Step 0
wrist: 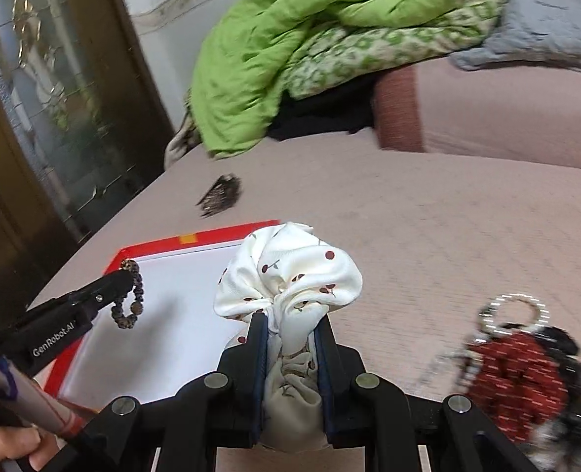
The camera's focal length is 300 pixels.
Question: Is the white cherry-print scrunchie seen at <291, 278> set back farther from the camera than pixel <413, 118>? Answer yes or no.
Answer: No

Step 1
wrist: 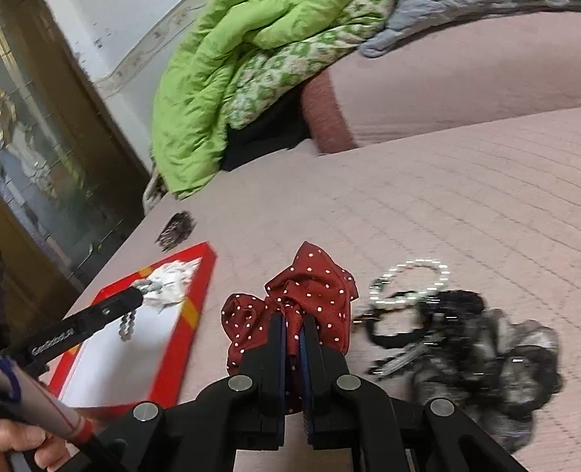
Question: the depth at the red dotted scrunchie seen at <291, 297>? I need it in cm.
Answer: 13.5cm

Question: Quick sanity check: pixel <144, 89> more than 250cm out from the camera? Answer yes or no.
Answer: No

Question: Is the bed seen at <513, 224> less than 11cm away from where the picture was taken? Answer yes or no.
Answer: No

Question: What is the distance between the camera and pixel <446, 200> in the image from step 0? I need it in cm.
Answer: 38.7cm

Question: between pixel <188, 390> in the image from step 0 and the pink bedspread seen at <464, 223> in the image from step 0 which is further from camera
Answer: The pink bedspread seen at <464, 223> in the image from step 0

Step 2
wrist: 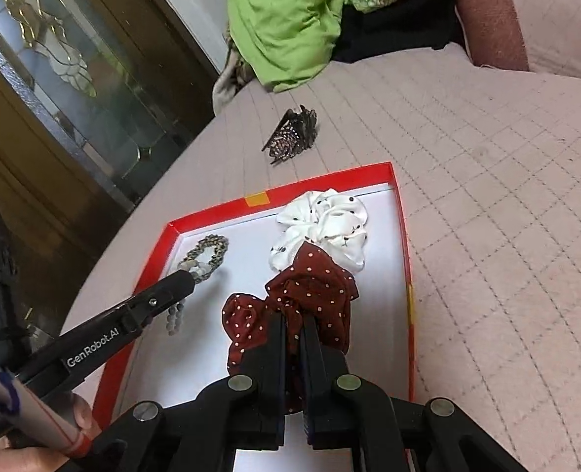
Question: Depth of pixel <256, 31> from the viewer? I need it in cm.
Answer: 48.6cm

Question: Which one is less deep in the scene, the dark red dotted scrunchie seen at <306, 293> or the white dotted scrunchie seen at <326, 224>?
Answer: The dark red dotted scrunchie

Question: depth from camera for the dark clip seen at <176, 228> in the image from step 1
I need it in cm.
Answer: 55.3cm

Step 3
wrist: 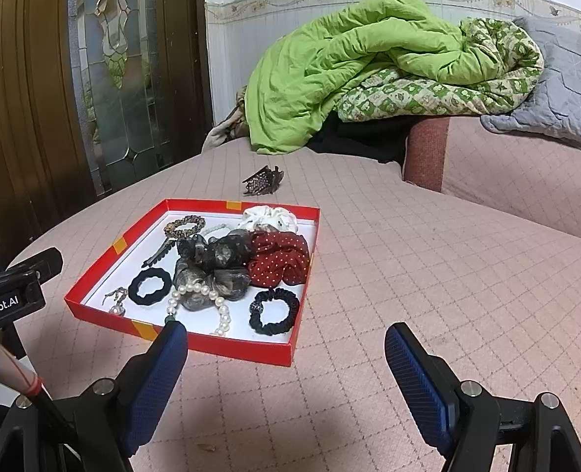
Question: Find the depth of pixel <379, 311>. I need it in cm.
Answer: 31.1cm

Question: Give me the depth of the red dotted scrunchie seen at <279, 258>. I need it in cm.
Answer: 32.9cm

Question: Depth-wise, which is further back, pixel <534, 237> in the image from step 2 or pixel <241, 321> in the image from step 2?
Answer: Pixel <534, 237> in the image from step 2

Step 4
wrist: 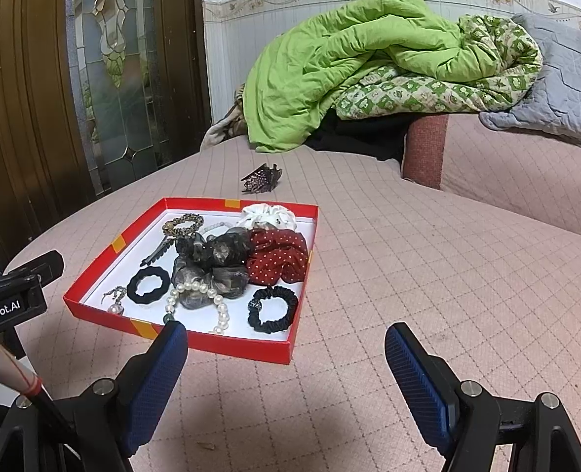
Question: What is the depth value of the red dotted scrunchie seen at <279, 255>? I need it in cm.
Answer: 32.9cm

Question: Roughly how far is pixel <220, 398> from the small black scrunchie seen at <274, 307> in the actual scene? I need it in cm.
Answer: 11.2cm

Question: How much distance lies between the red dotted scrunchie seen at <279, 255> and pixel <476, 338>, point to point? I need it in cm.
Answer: 23.4cm

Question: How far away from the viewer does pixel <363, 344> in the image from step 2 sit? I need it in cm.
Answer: 17.9cm

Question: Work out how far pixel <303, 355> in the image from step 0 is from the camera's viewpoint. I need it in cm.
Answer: 10.0cm

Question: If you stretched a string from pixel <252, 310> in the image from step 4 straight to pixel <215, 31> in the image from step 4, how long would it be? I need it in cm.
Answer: 124.4cm

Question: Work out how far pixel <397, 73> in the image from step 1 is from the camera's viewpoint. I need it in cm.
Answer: 48.4cm

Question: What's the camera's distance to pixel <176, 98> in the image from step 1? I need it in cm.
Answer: 72.7cm

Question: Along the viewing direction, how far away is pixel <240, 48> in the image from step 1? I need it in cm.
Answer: 65.7cm

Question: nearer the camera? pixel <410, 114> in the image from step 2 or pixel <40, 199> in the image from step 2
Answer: Pixel <410, 114> in the image from step 2

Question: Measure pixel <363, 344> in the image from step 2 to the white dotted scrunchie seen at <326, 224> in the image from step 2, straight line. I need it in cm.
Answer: 8.9cm

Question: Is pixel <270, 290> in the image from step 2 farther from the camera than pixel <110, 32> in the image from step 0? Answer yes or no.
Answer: No

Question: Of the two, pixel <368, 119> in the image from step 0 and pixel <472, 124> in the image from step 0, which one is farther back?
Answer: Pixel <368, 119> in the image from step 0

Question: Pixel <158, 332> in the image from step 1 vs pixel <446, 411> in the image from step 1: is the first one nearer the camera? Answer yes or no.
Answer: No

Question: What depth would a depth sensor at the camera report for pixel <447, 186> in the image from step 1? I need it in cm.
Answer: 33.4cm

